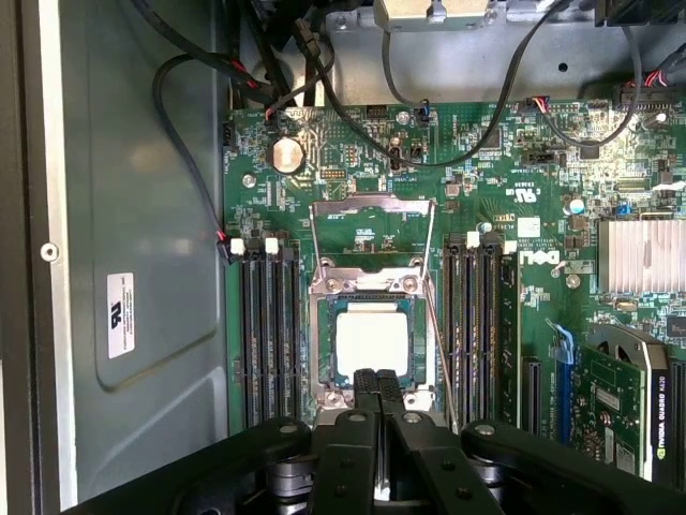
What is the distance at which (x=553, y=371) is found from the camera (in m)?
0.254

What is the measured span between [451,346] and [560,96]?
0.169 m

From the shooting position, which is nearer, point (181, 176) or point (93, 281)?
point (93, 281)

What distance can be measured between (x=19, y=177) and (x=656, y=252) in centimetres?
29.5

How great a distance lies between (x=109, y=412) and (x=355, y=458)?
105mm

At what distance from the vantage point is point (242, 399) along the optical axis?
26.4 cm

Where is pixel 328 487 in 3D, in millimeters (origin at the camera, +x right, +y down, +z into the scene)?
(-3, 41, 76)

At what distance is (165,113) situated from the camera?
184 millimetres

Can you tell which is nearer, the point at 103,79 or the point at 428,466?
the point at 428,466

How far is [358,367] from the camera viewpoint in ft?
0.827

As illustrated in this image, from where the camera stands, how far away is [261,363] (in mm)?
262

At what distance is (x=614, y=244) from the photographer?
23.8cm

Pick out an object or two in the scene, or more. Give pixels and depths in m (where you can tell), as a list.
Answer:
- socket (322,321): 0.258 m
- green motherboard (354,140)
- cpu (372,341): 0.251 m

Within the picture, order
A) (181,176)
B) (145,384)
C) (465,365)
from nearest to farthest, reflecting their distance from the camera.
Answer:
(145,384) < (181,176) < (465,365)

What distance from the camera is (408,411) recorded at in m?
0.117

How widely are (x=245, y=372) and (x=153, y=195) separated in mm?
129

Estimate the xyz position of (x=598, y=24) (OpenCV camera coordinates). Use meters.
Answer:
(0.124, -0.115, 0.202)

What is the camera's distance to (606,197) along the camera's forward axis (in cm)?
24.8
